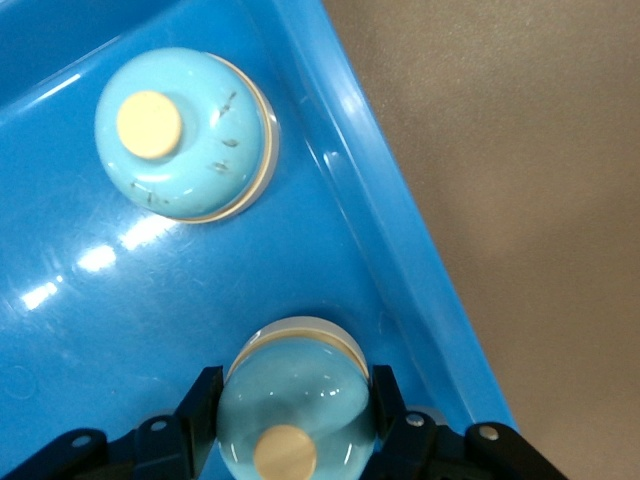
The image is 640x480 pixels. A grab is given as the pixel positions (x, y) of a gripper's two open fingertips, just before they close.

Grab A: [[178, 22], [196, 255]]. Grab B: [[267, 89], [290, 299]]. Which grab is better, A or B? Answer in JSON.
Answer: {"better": "A", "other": "finger_hits_object"}

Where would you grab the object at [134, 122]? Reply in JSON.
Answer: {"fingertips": [[172, 244], [229, 28]]}

